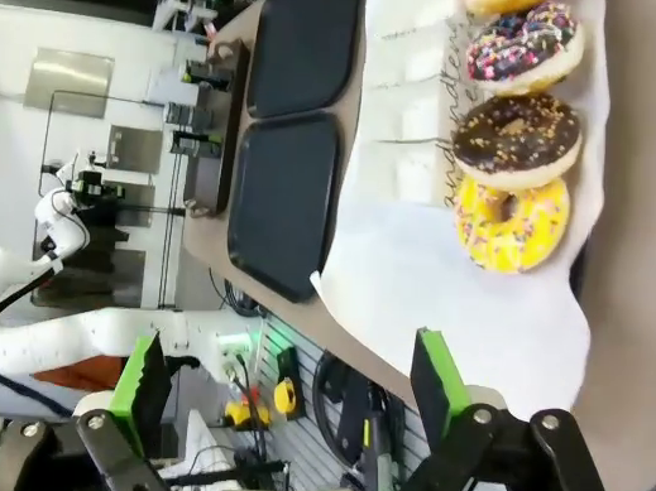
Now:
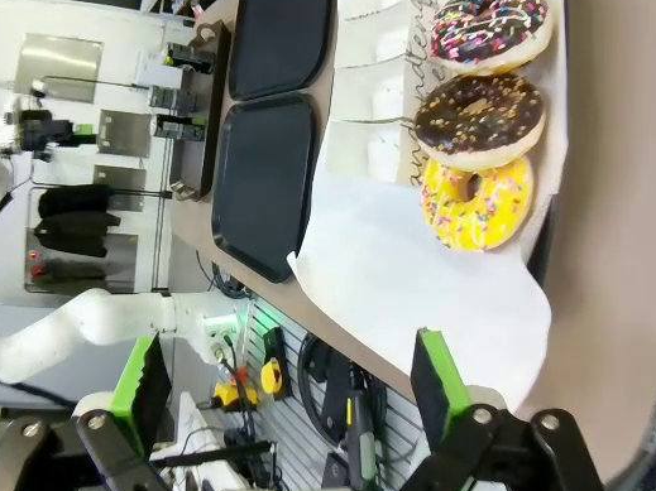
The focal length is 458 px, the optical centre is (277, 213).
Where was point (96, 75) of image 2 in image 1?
[107, 90]
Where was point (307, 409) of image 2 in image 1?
[322, 430]
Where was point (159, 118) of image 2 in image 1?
[176, 134]
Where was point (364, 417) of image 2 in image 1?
[382, 439]
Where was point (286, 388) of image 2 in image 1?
[299, 408]
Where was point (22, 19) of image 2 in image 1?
[34, 32]
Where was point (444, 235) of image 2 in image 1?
[479, 256]
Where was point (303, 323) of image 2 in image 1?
[321, 343]
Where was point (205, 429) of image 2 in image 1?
[214, 448]
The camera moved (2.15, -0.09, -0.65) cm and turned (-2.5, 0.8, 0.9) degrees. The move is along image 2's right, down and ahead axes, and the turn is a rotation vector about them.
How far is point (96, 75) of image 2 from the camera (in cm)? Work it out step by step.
Same point in image 1: (107, 90)
Lens distortion: too large to triangulate
Estimated depth ≈ 347.5 cm
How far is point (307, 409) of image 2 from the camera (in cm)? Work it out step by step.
Same point in image 1: (322, 430)
Lens distortion: too large to triangulate
Estimated depth ≈ 80.5 cm
